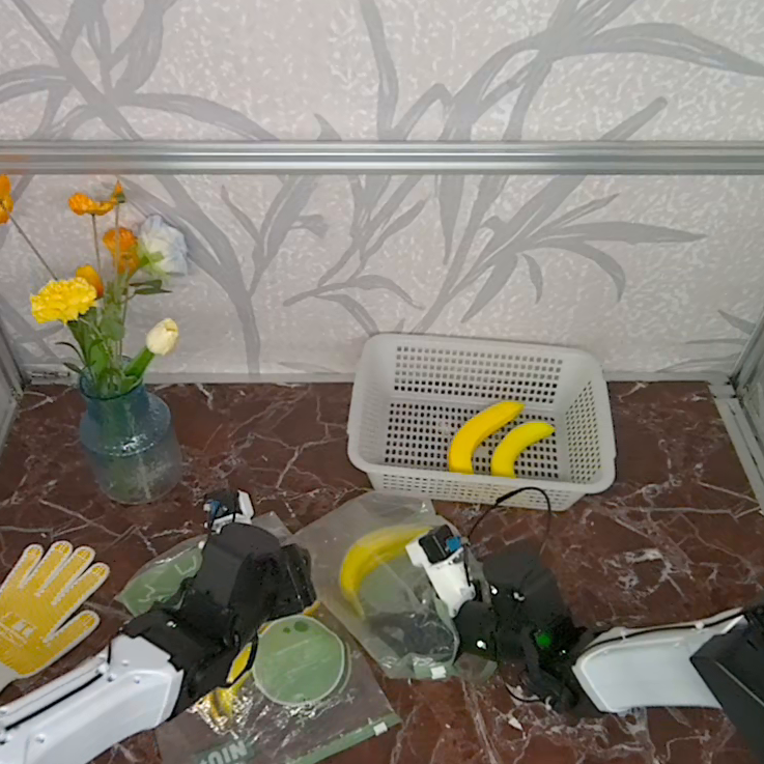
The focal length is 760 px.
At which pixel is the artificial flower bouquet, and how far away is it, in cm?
(92, 304), 88.0 cm
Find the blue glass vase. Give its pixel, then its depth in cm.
(129, 443), 100.0 cm
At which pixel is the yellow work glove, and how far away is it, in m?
(37, 616), 0.958 m
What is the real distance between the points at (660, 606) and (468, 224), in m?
0.576
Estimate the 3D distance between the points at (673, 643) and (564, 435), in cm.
58.7
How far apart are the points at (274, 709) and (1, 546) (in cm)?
45.0
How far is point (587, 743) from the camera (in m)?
0.870
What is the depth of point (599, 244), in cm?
109.1
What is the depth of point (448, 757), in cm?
86.1
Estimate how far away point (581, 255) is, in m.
1.107
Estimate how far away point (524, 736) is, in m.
0.873
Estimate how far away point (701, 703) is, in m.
0.570
